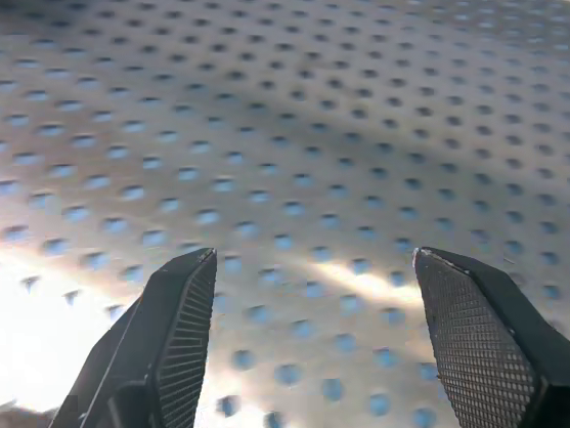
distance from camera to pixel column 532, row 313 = 70 millimetres.
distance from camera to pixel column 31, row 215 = 158 millimetres.
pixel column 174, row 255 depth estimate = 160 millimetres.
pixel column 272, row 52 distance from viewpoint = 231 millimetres.
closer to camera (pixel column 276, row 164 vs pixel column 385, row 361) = Pixel column 385, row 361.
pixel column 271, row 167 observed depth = 191 millimetres.
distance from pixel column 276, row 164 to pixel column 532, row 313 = 137 millimetres.
